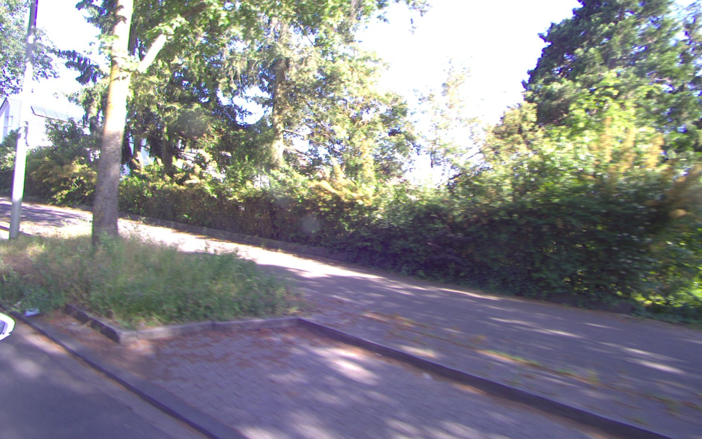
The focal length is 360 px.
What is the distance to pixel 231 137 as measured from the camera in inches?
591

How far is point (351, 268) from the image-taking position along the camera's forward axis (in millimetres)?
9083

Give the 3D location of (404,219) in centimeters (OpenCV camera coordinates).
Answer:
(125, -23, 873)

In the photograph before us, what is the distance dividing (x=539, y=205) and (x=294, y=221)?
6.84 metres

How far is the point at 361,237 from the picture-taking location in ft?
32.1

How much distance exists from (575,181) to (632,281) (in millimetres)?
2133

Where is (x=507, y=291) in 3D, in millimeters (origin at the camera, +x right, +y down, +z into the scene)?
(3390, 1298, 7911)

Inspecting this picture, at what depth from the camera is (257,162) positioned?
43.8 ft

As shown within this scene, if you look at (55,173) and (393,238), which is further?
(55,173)

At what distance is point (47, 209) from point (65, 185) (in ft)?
10.0

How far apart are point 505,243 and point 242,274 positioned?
223 inches

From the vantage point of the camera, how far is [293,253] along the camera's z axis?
10.7 metres

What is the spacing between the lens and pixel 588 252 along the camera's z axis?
7.23 metres

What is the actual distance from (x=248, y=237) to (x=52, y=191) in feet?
50.2

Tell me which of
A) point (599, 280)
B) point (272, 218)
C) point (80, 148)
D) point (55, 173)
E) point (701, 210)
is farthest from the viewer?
point (80, 148)

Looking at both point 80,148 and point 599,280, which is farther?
point 80,148

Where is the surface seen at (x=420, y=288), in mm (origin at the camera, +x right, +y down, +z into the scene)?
(1418, 1182, 7549)

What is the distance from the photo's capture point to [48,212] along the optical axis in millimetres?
15282

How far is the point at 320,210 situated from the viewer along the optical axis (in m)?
10.2

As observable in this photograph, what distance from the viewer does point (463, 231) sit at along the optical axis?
825 cm

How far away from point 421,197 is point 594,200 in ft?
12.0

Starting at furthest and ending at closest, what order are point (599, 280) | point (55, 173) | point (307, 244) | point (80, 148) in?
point (80, 148)
point (55, 173)
point (307, 244)
point (599, 280)

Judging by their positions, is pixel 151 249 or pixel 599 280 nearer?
pixel 151 249
